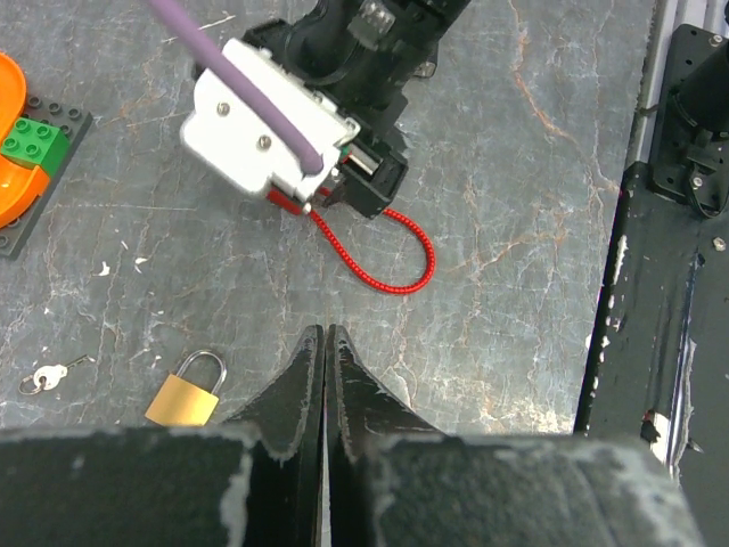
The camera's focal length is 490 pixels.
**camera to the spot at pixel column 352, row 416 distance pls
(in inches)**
3.2in.

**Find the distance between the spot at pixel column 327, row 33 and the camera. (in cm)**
23.2cm.

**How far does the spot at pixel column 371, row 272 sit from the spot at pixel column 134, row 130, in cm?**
21.8cm.

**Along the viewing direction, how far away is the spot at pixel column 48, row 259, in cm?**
33.4cm.

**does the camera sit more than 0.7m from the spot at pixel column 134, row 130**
No.

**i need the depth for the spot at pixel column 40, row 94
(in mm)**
375mm.

